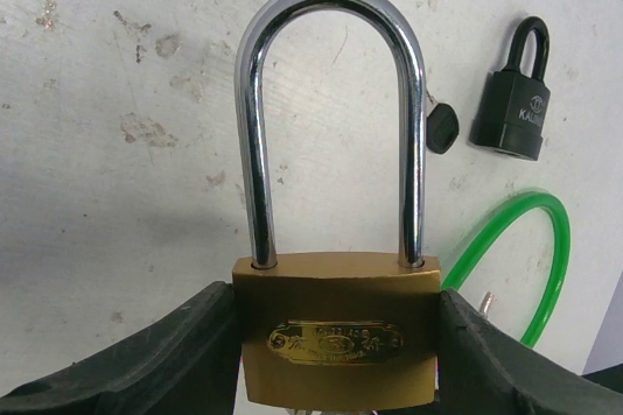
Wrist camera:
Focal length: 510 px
> With focus locked on the black padlock @ (516,93), does the brass padlock @ (334,307) sit behind the focus or in front of the focus?
in front of the focus
> In the camera image, which one lacks the other on its right side: the brass padlock @ (334,307) or the black padlock @ (516,93)?
the black padlock
> Which side of the black padlock @ (516,93) would you tap to send it toward the middle of the picture, left or right?
right
> If fog creeps into the image from the top edge, which of the black padlock @ (516,93) or the brass padlock @ (334,307) is swallowed first?
the black padlock
